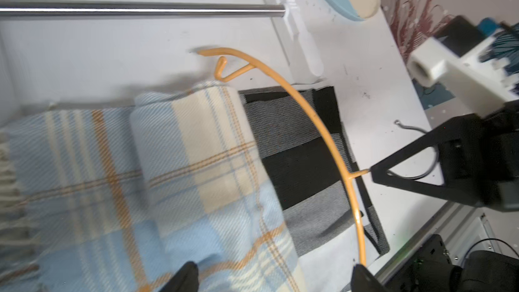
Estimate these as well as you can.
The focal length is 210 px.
Query: Please estimate how far the cloth at (x=143, y=189) lies ahead of the gripper tips along its pointing axis.
Options: 23cm | 16cm | 32cm | 11cm
Result: 11cm
Query: How much lateral travel brings the tool tip in line with the cloth at (x=143, y=189)?
Options: left 13cm | right 13cm
Result: left 13cm
